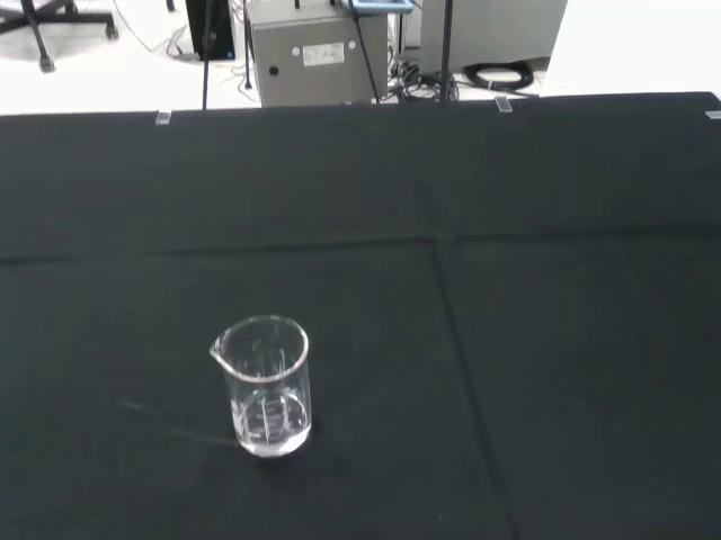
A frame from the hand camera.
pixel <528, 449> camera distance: 56 centimeters
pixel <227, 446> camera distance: 57 centimeters
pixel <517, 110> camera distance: 101 centimeters
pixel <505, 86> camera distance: 252 centimeters
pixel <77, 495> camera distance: 53 centimeters
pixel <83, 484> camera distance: 54 centimeters
